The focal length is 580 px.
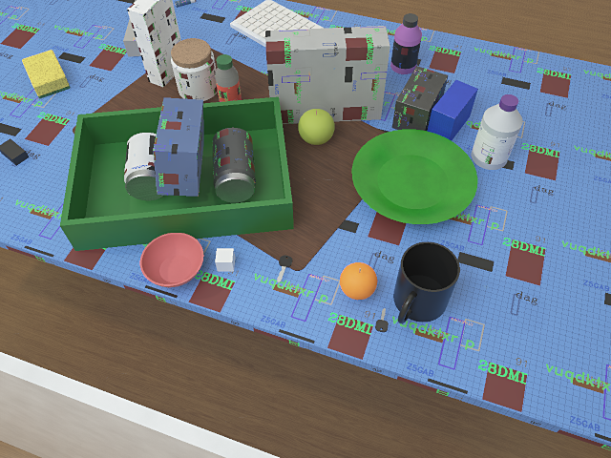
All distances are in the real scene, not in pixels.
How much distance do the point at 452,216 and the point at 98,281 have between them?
1.26 meters

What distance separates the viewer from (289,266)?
0.97 m

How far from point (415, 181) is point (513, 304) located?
285mm

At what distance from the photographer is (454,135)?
3.749 ft

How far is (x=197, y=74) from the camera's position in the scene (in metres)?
1.15

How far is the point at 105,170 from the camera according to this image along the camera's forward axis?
110.0 cm

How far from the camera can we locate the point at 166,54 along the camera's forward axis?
1.20 metres

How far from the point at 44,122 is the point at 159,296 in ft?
1.63

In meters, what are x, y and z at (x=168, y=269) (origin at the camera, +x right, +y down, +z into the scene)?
(-0.231, 0.068, 0.972)

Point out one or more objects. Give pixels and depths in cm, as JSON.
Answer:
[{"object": "jar", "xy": [233, 165], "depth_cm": 100.2}, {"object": "block", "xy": [452, 110], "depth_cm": 108.4}, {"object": "sponge", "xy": [46, 73], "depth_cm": 122.0}, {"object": "bottle", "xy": [497, 134], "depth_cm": 102.1}]

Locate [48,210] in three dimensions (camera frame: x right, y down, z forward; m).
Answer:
(-0.470, -0.034, 1.052)

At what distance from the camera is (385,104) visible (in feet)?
3.94

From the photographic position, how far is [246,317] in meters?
0.92

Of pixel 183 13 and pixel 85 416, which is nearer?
pixel 85 416

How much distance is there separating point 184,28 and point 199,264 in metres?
0.68

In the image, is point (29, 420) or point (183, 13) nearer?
point (29, 420)

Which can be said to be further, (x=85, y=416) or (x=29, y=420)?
(x=29, y=420)

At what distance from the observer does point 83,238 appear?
0.97m
